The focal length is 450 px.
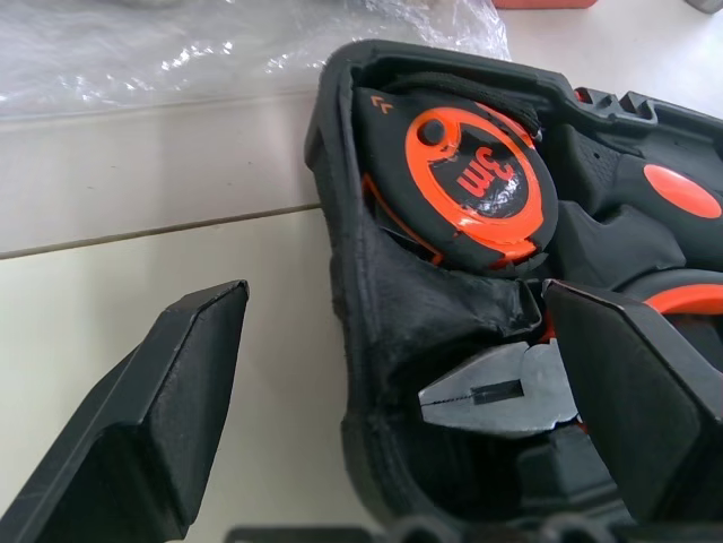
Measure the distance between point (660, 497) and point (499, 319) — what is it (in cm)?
5.0

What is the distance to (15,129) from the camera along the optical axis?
0.350 ft

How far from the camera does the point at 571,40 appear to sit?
10.10 inches

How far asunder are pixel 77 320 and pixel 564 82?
167 mm

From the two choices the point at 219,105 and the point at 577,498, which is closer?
the point at 577,498

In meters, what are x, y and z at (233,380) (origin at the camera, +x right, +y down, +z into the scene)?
(-0.027, 0.023, 0.094)

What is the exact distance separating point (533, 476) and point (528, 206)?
0.234ft

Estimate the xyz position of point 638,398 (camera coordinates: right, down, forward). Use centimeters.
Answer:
(4.4, 2.0, 7.0)

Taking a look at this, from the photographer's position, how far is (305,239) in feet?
0.42

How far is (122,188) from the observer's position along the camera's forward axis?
0.368ft

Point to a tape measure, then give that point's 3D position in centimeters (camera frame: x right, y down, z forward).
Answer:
(470, 188), at (3.0, -2.3, 12.2)

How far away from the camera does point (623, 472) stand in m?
0.07

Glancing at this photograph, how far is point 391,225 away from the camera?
0.370 ft

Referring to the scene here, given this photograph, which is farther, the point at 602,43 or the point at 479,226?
the point at 602,43

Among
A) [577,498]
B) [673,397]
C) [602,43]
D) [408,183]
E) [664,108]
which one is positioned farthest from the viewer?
[602,43]

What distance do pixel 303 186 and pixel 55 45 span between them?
2.99 inches

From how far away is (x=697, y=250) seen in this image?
0.15 m

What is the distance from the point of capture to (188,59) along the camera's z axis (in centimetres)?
13.4
